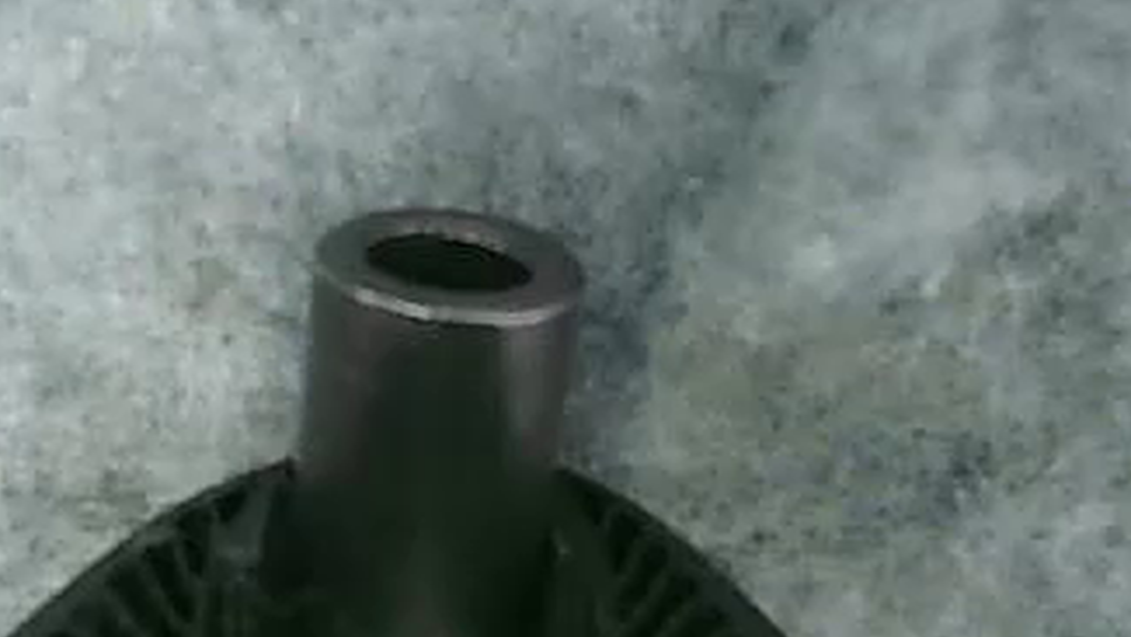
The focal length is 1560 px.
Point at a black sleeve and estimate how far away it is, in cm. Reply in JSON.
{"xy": [440, 415], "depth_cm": 10.0}
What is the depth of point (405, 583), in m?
0.103
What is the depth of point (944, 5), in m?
0.119
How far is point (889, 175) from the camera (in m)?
0.121
